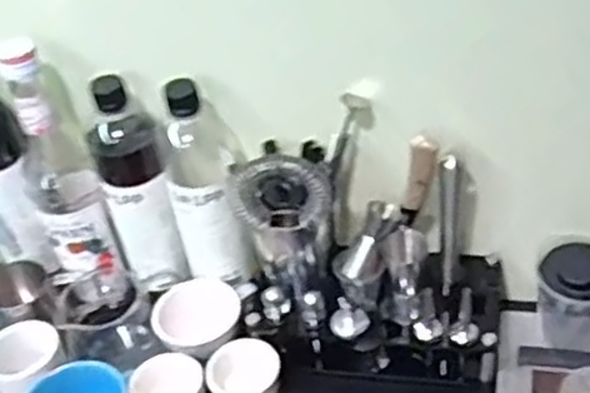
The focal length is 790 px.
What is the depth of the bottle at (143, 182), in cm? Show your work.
Opposite edges: (103, 73), (168, 287)
Real span ~ 21.0 cm
Span in pixels = sqrt((168 - 103)**2 + (287 - 73)**2) = 224 px
Distance = focal length * real span / span in pixels = 790 * 21.0 / 224 = 74.1 cm
